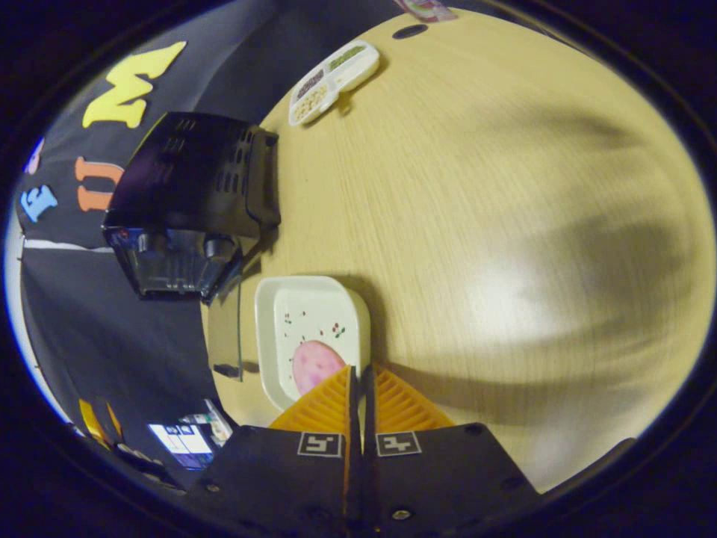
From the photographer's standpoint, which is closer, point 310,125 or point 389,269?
point 389,269

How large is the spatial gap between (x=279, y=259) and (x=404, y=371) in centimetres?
18.5

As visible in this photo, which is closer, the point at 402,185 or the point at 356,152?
the point at 402,185

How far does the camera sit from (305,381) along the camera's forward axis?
18.7 centimetres

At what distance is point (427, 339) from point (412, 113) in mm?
175

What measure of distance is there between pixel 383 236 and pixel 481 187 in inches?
2.81

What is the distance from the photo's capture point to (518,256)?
9.5 centimetres

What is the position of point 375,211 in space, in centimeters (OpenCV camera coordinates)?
(1.1, -4.5, 15.9)

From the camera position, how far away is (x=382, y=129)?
0.509ft

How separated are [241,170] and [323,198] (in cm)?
12.5

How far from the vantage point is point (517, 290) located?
0.094m

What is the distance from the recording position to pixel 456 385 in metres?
0.108

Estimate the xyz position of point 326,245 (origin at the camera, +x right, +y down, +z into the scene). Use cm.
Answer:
(-2.7, -2.2, 19.5)

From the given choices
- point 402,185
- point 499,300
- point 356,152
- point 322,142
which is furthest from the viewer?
point 322,142

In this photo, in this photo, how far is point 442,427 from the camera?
0.062 meters

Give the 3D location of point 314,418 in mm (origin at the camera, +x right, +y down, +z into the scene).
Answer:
(-18, 70, 80)

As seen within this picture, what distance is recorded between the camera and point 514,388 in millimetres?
86

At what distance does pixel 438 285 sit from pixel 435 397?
7.6 centimetres

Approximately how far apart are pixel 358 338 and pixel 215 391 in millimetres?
1456

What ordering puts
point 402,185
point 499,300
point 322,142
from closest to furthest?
point 499,300 < point 402,185 < point 322,142

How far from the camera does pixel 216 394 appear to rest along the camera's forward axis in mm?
1029

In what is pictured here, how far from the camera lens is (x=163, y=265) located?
235 mm

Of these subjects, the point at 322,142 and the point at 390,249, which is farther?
the point at 322,142
